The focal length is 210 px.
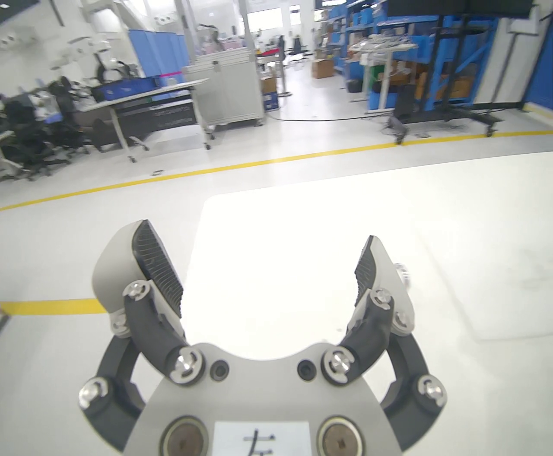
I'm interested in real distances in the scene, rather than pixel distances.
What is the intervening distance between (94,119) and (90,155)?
66.0 cm

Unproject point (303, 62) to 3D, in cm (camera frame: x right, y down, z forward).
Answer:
(103.0, -490.8, 593.1)

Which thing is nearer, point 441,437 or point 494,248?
point 441,437

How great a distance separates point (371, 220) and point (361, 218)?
0.056 ft

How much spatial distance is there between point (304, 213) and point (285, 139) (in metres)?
2.343

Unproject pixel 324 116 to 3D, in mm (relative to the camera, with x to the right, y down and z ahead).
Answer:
(806, -1610, 2933)

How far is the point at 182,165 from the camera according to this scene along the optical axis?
240.1 centimetres

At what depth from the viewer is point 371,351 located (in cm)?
6.8

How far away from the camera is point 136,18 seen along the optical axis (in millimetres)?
4409

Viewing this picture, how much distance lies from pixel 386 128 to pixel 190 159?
92.36 inches

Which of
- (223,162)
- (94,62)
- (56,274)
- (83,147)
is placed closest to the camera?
(56,274)

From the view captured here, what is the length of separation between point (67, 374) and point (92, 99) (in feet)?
11.556

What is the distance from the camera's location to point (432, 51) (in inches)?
69.40

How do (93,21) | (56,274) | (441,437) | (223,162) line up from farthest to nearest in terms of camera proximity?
1. (93,21)
2. (223,162)
3. (56,274)
4. (441,437)

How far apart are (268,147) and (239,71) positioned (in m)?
1.150

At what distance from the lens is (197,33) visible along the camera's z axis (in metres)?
2.447

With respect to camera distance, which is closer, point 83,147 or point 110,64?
point 110,64

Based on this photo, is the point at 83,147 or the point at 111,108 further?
the point at 83,147

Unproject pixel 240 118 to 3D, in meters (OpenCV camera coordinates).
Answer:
(-0.415, -1.615, 2.995)

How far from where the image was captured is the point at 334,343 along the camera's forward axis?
0.255 meters

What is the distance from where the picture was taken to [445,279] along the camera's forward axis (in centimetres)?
28.5

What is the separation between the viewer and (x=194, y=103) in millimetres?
2421

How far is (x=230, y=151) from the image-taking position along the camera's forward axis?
8.137 ft
